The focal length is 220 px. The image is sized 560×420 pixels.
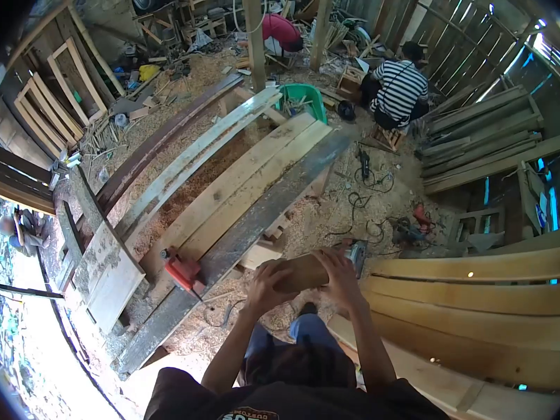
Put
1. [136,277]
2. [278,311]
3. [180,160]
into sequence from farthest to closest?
[278,311], [180,160], [136,277]

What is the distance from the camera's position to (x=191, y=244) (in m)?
0.995

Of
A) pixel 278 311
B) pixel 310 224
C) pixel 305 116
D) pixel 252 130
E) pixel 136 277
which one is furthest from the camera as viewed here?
pixel 252 130

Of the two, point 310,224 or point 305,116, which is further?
point 310,224

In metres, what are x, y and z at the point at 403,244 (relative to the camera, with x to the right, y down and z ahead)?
(0.948, 0.260, 1.459)

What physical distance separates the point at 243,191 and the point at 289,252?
2.083ft

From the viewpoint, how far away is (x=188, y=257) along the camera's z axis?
0.882m

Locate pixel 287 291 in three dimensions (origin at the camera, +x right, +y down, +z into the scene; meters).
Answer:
(0.016, 0.198, 0.501)

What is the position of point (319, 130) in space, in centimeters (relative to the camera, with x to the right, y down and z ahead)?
(22.7, -46.6, 119.6)

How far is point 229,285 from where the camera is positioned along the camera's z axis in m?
1.401

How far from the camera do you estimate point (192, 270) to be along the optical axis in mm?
868

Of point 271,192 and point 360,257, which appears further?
point 360,257

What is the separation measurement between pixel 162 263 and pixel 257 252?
60.4 centimetres

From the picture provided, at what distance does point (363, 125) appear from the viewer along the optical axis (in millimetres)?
1903

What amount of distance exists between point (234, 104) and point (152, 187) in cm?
94.9

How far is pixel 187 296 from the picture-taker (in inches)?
35.63

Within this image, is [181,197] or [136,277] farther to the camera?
[181,197]

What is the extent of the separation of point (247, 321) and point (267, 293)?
0.272ft

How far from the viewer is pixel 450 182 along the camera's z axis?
1442 mm

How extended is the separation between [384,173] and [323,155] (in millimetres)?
901

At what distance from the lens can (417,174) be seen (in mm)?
1751

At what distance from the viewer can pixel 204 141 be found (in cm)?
115.0

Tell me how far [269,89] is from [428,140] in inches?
66.49
